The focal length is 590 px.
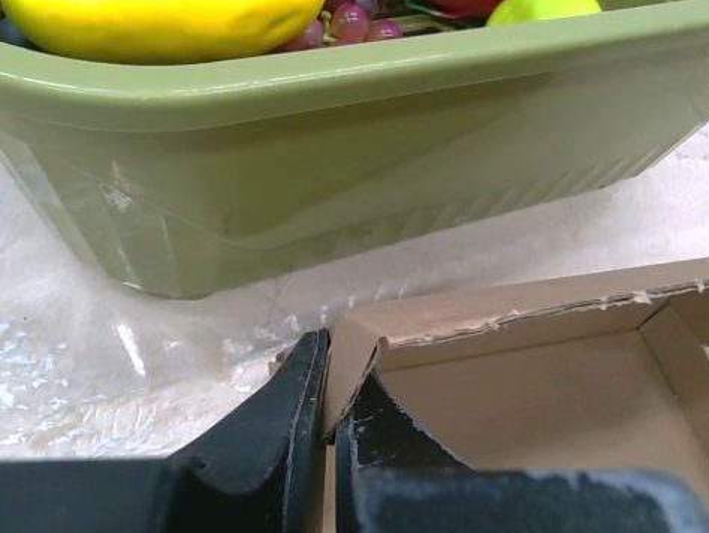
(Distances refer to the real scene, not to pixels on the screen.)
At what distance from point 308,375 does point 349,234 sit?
13.2 centimetres

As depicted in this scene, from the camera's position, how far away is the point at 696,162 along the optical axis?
0.371 metres

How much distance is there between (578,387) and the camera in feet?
0.937

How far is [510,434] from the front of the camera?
0.267 m

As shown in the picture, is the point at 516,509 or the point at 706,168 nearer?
the point at 516,509

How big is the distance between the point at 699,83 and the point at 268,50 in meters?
0.169

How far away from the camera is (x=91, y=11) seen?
0.194 meters

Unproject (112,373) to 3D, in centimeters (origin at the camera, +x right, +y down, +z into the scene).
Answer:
(-10.3, 4.6, 25.1)

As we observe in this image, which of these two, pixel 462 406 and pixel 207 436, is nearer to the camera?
pixel 207 436

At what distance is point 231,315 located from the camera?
27.1 cm

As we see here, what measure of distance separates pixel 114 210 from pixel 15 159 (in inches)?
1.18

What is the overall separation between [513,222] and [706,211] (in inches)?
5.26

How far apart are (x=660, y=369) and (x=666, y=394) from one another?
0.044ft

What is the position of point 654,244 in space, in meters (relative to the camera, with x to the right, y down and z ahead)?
(0.175, -0.013, 0.335)

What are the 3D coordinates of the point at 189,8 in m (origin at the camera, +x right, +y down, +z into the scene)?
(-0.058, -0.090, 0.202)

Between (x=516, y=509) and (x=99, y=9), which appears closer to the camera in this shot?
(x=516, y=509)

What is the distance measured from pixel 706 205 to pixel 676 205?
2.3cm

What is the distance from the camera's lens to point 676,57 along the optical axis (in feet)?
0.624

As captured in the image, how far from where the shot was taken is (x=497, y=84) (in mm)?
163

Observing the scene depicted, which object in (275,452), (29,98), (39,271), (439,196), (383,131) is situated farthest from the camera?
(39,271)

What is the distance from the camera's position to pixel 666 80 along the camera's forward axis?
0.674 ft

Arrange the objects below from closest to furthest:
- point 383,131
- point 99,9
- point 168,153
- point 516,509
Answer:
point 516,509 → point 168,153 → point 383,131 → point 99,9

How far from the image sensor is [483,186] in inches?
9.66
